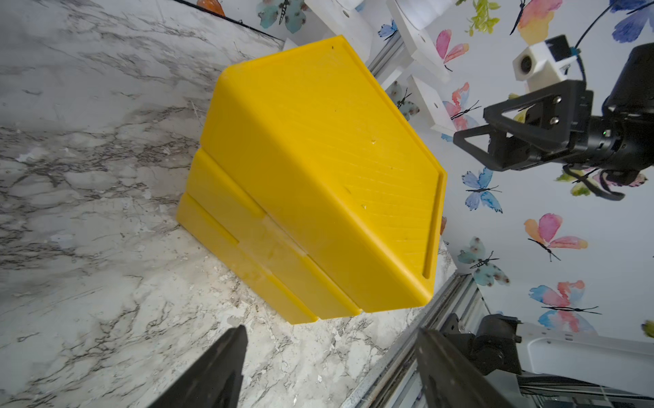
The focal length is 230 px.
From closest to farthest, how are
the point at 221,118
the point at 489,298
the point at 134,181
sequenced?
1. the point at 221,118
2. the point at 134,181
3. the point at 489,298

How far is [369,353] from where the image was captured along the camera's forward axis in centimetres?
38.5

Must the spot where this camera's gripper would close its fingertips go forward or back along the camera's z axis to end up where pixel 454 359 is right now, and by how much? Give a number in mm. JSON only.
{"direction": "back", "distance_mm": 23}

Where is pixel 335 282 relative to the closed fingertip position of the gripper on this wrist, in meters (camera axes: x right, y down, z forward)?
(0.004, 0.013, 0.113)

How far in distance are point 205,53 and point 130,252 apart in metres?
0.366

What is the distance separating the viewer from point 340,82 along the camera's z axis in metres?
0.218

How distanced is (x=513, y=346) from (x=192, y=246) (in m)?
0.509

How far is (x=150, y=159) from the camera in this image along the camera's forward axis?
11.96 inches

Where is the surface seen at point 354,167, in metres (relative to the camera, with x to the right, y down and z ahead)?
(0.018, -0.029, 0.176)

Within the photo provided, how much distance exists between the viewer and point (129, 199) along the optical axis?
273 mm

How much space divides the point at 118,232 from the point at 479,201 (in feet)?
2.680

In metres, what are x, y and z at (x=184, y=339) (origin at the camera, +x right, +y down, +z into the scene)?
(-0.160, 0.136, 0.252)

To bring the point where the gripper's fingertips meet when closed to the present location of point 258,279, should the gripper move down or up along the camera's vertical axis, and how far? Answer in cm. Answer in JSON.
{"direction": "down", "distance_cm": 3.3}

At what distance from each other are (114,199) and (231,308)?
18.1 centimetres

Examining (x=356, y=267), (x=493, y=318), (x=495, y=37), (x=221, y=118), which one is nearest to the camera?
(x=221, y=118)

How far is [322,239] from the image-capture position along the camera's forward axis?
0.179 meters

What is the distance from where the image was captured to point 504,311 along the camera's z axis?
0.703m

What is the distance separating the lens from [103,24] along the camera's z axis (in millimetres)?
341

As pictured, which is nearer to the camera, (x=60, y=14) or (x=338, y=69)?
(x=338, y=69)

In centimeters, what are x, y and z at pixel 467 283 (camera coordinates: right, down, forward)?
(40.5, 21.1, 68.0)

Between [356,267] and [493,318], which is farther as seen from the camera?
[493,318]

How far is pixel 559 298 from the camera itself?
61.1cm

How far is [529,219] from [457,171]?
220 millimetres

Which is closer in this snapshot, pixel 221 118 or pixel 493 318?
pixel 221 118

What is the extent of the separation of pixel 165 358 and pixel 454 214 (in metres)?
0.781

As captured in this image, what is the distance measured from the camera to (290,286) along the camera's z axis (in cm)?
25.7

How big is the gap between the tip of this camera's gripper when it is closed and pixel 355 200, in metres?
0.088
